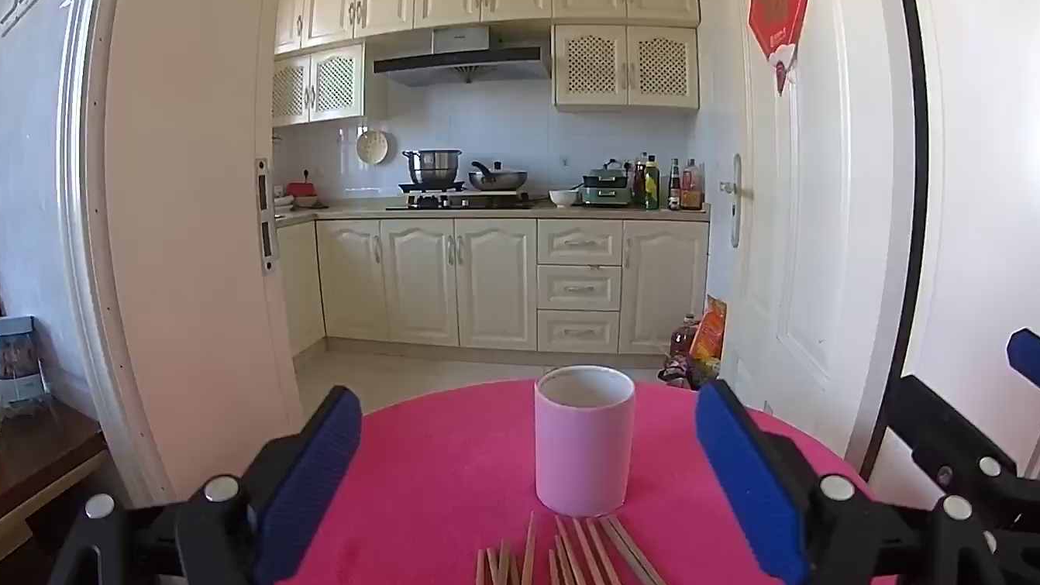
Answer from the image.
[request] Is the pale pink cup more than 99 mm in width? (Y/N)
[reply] N
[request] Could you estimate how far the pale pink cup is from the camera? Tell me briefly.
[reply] Maybe 346 mm.
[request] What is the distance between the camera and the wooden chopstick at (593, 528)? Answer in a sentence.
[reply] That's 332 mm.
